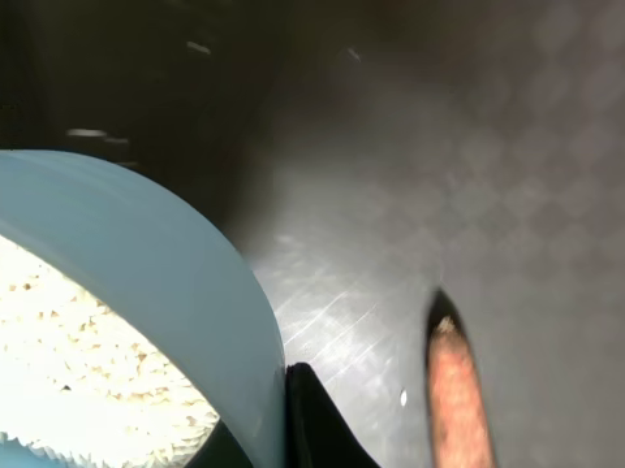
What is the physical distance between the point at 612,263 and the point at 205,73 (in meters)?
0.161

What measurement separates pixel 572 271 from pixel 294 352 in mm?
110

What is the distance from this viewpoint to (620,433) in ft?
0.630

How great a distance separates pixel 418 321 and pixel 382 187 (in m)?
0.057

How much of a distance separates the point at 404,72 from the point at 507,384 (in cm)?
13.3

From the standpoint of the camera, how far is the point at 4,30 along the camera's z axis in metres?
0.129

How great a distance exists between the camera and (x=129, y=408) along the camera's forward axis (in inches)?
4.01

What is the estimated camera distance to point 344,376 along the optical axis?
7.02 inches

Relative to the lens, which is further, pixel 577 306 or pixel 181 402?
pixel 577 306

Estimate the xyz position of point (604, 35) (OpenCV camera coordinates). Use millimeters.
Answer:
(90, -61, 138)

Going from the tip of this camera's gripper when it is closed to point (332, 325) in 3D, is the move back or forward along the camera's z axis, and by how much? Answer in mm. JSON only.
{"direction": "forward", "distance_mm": 75}

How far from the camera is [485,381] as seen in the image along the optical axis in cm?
18.1

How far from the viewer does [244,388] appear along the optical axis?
68 mm

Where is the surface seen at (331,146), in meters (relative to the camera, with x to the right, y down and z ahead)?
(0.006, -0.030, 0.146)

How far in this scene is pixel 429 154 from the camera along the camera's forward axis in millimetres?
148

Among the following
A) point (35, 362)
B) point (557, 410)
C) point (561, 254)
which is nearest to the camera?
point (35, 362)

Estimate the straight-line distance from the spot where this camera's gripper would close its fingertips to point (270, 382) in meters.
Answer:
0.019

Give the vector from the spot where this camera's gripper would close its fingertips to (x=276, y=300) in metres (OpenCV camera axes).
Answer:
(-0.005, -0.008, 0.071)

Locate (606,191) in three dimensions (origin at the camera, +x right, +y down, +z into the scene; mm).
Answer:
(101, -15, 155)

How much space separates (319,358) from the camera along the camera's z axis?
17.5 centimetres

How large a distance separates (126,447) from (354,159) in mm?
111

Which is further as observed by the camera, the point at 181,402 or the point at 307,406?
the point at 181,402

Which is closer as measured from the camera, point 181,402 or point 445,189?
point 181,402

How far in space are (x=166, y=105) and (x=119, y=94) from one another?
0.016 metres

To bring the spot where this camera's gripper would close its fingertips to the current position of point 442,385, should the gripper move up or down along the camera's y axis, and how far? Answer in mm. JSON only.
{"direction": "down", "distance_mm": 23}

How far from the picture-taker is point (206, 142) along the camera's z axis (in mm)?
144

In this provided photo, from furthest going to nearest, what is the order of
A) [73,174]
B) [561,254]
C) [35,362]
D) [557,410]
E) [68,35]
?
[557,410], [561,254], [68,35], [35,362], [73,174]
